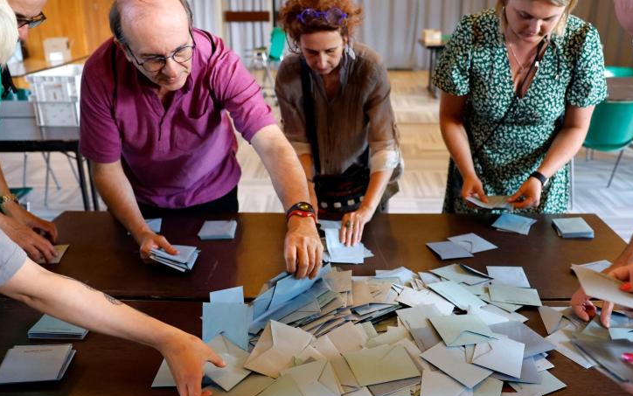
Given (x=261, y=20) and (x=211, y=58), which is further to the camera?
(x=261, y=20)

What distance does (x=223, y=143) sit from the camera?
1874 millimetres

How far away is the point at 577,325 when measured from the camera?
47.4 inches

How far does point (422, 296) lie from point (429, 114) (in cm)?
571

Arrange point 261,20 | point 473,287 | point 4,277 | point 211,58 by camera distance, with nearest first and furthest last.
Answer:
point 4,277
point 473,287
point 211,58
point 261,20

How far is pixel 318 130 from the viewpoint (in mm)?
2068

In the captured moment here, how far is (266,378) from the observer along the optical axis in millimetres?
1073

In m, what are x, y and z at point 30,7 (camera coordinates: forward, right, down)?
(1.62, -0.82, -0.55)

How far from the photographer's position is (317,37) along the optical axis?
1.81 meters

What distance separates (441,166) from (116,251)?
3815 mm

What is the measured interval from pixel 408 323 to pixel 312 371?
10.6 inches

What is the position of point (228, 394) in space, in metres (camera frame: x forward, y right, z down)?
(1.03, -0.17, 0.37)

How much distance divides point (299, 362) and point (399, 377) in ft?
0.68

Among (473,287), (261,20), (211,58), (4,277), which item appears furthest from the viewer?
(261,20)

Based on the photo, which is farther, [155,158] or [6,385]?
[155,158]

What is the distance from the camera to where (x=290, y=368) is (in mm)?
1082

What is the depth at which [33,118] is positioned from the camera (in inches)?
126

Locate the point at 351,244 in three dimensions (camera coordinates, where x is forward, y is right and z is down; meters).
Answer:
(1.64, 0.11, 0.14)

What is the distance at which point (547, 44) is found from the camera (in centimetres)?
178

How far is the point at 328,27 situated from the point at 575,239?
104cm

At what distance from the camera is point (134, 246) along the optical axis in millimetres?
1673

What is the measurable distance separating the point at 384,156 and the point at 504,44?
56 cm

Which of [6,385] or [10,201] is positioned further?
[10,201]
